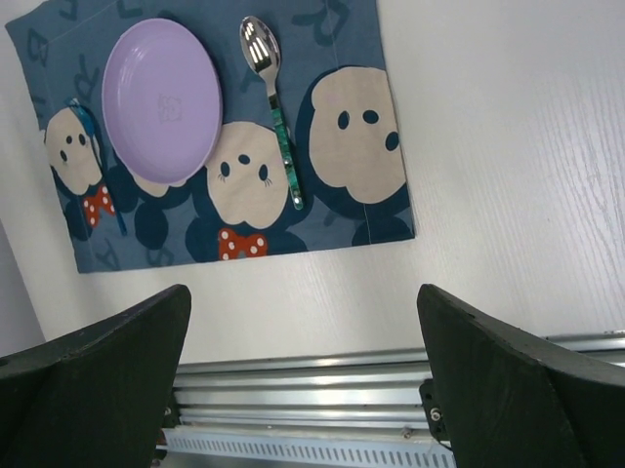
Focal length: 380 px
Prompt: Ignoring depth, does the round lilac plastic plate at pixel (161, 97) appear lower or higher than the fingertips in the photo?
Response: higher

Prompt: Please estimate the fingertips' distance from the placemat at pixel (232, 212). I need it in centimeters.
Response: 36.0

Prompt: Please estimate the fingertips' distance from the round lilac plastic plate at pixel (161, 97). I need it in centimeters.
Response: 45.0

